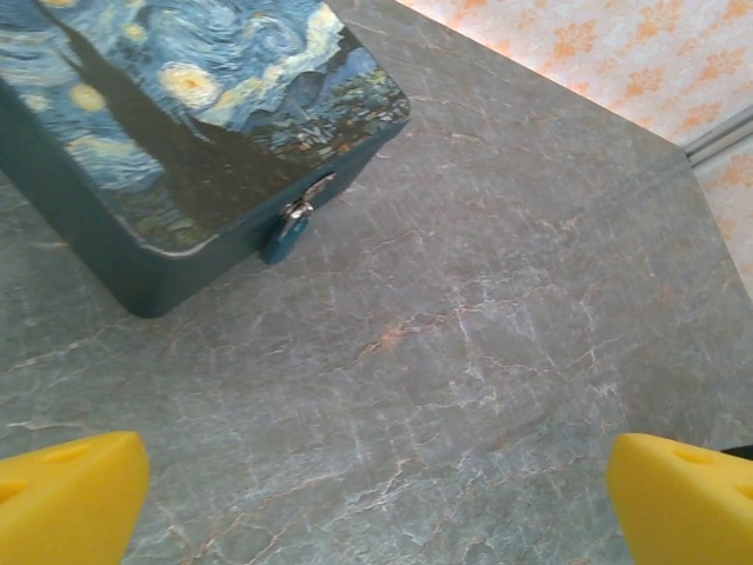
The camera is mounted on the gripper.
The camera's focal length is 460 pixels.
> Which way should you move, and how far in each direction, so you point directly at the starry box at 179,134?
Left by 0.077 metres, up by 0.046 metres.
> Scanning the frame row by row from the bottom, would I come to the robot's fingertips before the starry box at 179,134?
Yes.
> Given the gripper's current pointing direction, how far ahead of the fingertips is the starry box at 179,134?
0.116 metres.
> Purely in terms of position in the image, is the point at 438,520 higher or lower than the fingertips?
Lower.
